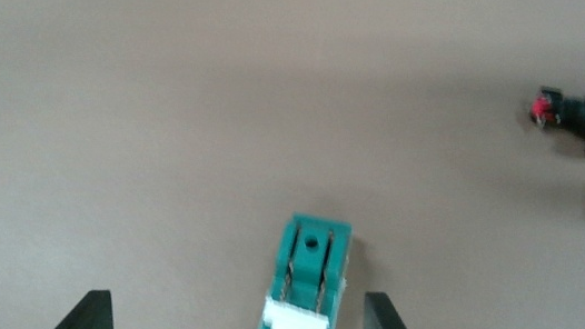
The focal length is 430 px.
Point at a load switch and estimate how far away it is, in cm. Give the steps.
Location: (303, 320)
Edge pixels: (265, 306), (335, 322)
Span in pixels = √((335 − 265)² + (322 − 306)²) = 72 px
True span ≈ 4.4 cm
Distance = focal length × true span / span in pixels = 430 × 4.4 / 72 = 26.3 cm
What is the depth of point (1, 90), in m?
0.46
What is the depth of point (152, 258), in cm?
33.1
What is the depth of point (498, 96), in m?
0.37
